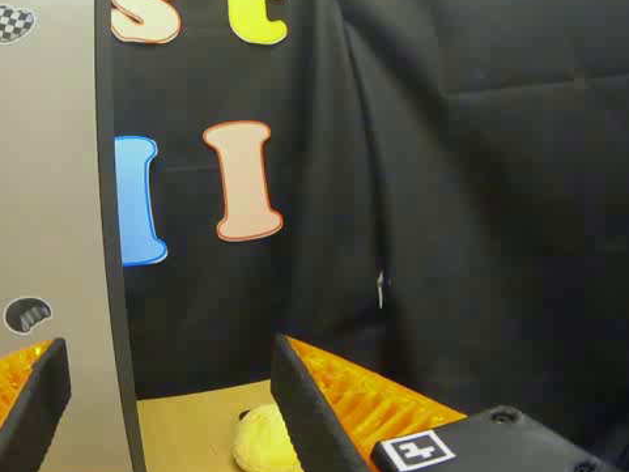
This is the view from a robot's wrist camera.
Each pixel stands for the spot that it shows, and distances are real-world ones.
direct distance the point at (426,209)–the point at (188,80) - 66.3 centimetres
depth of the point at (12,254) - 29.9 centimetres
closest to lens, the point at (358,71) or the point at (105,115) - the point at (105,115)
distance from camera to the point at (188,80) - 93.1 centimetres
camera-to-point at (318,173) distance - 99.1 centimetres
